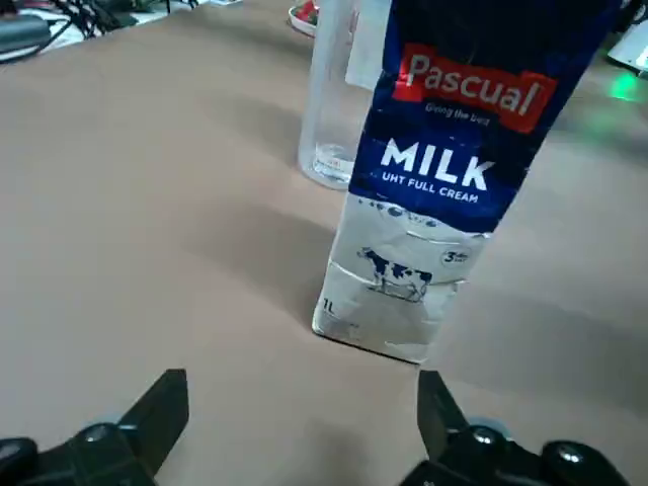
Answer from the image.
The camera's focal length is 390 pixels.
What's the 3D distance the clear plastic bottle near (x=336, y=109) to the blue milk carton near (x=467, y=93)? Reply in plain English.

They're about 203 mm apart.

